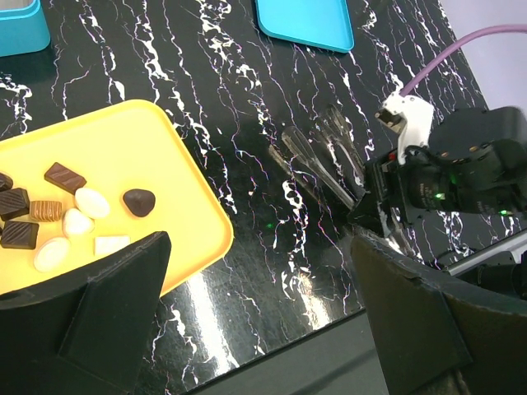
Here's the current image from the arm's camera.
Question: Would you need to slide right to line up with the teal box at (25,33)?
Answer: Nope.

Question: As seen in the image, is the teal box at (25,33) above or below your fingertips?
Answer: The teal box at (25,33) appears above the fingertips in the image.

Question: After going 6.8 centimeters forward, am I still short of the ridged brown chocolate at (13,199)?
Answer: Yep.

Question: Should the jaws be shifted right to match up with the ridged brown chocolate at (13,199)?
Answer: Nope.

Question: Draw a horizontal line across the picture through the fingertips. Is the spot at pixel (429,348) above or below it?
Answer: The spot at pixel (429,348) appears below the fingertips in the picture.

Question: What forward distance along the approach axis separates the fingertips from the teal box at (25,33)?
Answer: The remaining forward travel before the fingers are even with the teal box at (25,33) is 28.2 centimeters.

